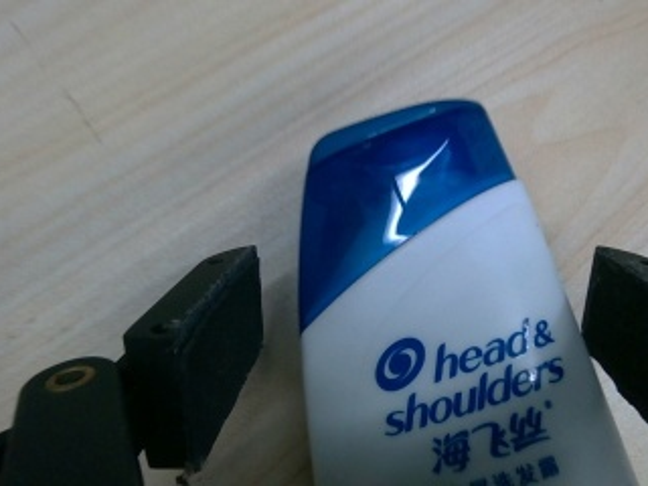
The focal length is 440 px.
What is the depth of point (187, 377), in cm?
6.3
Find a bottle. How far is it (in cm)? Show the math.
Location: (442, 335)
Edges: (300, 309), (561, 291)
Apparent size = sqrt((561 - 300)^2 + (309 - 291)^2) = 262 px
Actual size: about 5.0 cm
Distance = focal length * actual size / apparent size = 440 * 5.0 / 262 = 8.4 cm
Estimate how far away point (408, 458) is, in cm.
7.3
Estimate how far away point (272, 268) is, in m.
0.113
